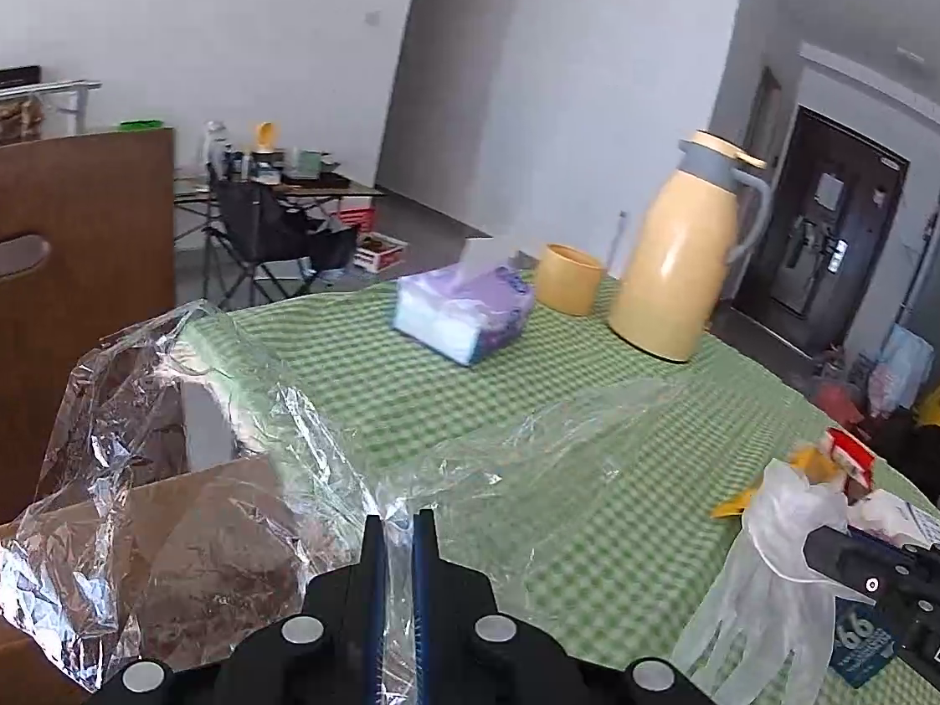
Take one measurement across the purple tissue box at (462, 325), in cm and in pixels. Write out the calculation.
Actual size ≈ 7.7 cm
Endpoints: (462, 363), (463, 283)
Size in the image = √((463 - 462)² + (363 - 283)²) = 80 px
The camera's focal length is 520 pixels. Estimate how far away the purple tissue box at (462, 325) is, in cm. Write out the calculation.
Depth = focal length · actual size / size in the image = 520 · 7.7 / 80 = 50.0 cm
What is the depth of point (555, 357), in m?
0.559
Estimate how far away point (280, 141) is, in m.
2.290
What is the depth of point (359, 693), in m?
0.067
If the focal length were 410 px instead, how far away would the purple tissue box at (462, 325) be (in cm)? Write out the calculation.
Depth = focal length · actual size / size in the image = 410 · 7.7 / 80 = 39.5 cm
